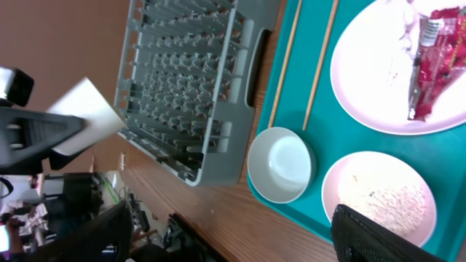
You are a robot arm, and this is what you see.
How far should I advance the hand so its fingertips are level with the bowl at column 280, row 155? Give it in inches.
12 inches.
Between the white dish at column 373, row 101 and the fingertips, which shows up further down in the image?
The fingertips are further down in the image.
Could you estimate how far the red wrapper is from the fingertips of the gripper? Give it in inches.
13 inches.
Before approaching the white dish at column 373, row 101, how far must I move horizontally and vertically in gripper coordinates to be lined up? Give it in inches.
8 inches to the right, then 1 inch down.
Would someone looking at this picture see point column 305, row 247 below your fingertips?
Yes.
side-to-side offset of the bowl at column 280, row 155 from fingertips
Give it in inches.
3 inches to the right.
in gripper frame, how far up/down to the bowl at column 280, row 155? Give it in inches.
Move 6 inches down.
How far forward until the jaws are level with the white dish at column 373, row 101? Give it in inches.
9 inches.
